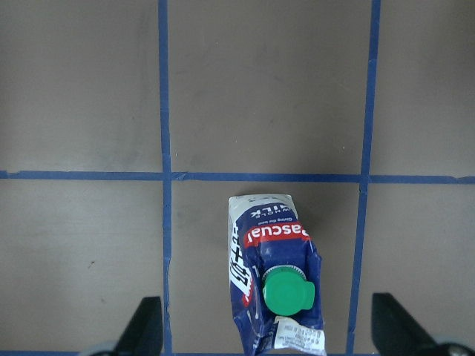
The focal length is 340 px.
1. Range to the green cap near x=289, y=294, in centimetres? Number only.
23.4
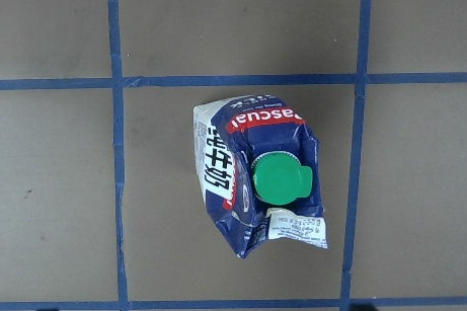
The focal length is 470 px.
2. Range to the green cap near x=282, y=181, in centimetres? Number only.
28.2
